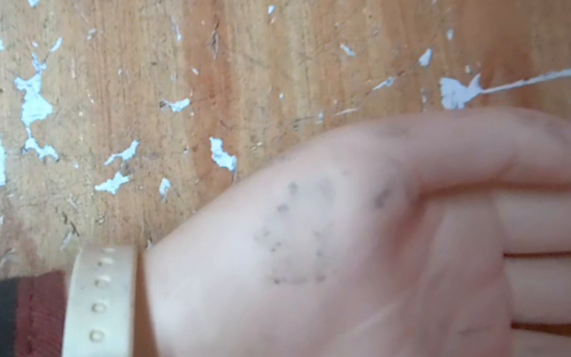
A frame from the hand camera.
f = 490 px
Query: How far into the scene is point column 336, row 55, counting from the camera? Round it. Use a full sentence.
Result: From the look of it, point column 336, row 55 is 17 cm from the camera.
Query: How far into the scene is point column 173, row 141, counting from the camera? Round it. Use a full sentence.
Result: From the look of it, point column 173, row 141 is 15 cm from the camera.
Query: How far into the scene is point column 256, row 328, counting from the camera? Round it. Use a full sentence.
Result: From the look of it, point column 256, row 328 is 12 cm from the camera.
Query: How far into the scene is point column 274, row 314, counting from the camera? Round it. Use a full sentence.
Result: From the look of it, point column 274, row 314 is 12 cm from the camera.
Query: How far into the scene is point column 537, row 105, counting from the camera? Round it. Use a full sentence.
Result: From the look of it, point column 537, row 105 is 19 cm from the camera.
